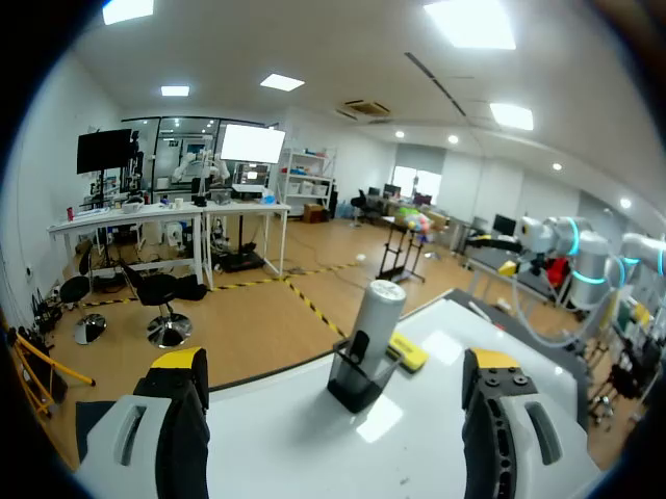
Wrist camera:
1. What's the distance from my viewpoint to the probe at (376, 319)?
23.7 cm
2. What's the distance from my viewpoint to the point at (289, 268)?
247.3 cm
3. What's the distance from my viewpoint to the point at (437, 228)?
241.9 cm
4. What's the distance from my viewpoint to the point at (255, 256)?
246.0 cm
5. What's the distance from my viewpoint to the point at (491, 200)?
371.4 cm
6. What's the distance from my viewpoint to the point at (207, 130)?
401.7 cm
